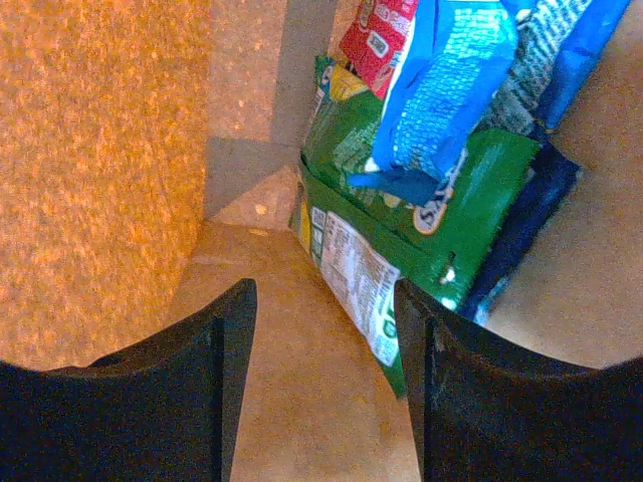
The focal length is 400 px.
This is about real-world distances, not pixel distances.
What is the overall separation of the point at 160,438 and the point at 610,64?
0.18 metres

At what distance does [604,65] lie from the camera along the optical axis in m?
0.15

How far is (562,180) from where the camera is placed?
16.0 cm

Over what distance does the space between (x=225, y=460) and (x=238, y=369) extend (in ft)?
0.08

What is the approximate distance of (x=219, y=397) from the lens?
0.320 ft

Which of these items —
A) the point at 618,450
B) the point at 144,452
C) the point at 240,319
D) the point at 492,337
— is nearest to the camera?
the point at 618,450

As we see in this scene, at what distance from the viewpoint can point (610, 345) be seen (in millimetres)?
152

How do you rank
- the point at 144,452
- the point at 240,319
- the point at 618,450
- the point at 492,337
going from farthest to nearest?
1. the point at 240,319
2. the point at 492,337
3. the point at 144,452
4. the point at 618,450

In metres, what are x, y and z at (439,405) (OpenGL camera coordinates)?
(0.026, -0.037, -0.090)

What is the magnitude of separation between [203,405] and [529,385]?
67mm

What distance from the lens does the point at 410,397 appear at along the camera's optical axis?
12.3cm

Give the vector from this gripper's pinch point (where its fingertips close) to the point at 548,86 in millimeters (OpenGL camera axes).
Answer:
(90, 81, -9)

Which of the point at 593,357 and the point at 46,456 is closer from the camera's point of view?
the point at 46,456

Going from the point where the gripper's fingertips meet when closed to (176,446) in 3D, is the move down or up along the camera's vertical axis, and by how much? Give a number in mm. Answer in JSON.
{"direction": "down", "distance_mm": 21}

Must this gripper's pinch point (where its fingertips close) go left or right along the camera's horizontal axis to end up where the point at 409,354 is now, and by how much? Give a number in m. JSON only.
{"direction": "right", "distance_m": 0.027}

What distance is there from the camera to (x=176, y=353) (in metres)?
0.08

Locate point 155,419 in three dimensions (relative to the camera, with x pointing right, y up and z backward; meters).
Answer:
(-0.028, -0.028, -0.063)

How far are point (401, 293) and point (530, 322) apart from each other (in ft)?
0.28

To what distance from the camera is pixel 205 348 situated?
0.288 ft

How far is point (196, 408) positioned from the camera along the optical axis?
82 millimetres

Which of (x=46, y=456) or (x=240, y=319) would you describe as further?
(x=240, y=319)

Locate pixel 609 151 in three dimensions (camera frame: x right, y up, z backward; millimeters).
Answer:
(106, 36, -146)

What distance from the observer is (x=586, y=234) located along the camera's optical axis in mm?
157

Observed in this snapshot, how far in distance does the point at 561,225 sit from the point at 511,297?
43mm

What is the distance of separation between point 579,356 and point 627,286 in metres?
0.04

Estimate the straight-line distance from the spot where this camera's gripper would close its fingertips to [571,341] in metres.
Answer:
0.11
